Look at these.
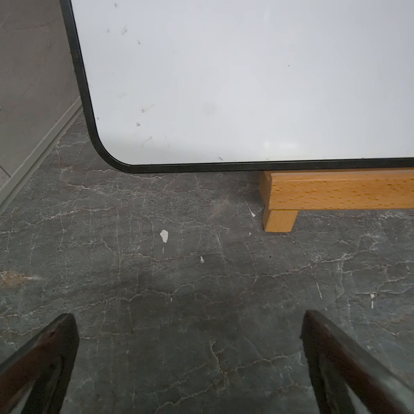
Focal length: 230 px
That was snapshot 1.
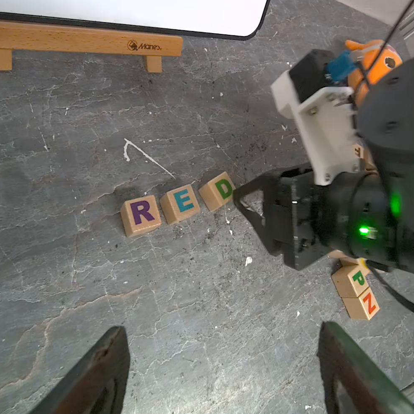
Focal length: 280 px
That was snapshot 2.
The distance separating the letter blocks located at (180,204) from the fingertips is 20.1 centimeters.
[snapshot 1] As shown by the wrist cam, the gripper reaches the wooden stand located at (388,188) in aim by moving up.
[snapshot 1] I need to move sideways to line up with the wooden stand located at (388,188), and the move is 10.5 centimeters to the right.
